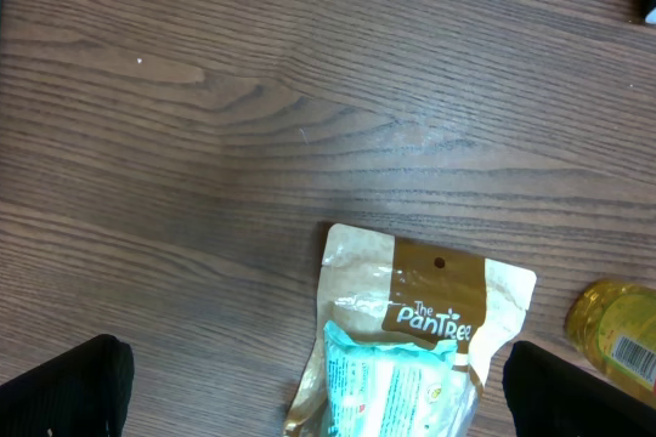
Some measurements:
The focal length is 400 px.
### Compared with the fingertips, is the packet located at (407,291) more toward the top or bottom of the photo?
The packet located at (407,291) is nearer the top of the photo than the fingertips.

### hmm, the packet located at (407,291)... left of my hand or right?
Looks like right.

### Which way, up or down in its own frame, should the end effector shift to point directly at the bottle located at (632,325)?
It's down in the gripper's frame.

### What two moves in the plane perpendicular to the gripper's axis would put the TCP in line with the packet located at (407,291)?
It's 58 millimetres right and 75 millimetres down.

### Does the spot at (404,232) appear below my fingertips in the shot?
No.

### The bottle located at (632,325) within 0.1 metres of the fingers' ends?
No

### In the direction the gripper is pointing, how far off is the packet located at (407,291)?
It's 128 millimetres.

